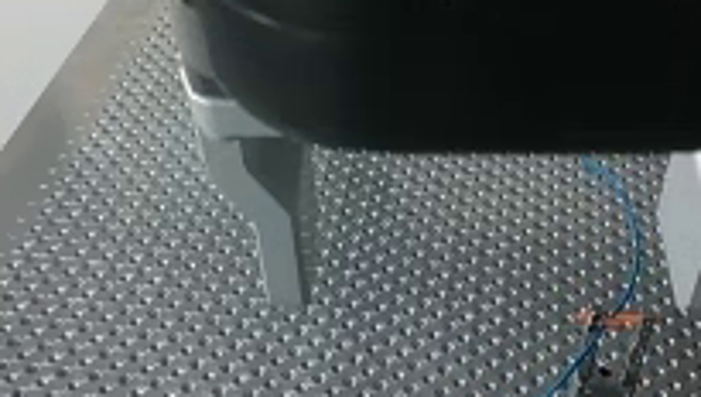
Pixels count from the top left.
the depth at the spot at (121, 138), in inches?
34.3 in
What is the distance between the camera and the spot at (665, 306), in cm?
72.2 cm
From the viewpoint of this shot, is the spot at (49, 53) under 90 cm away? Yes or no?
no
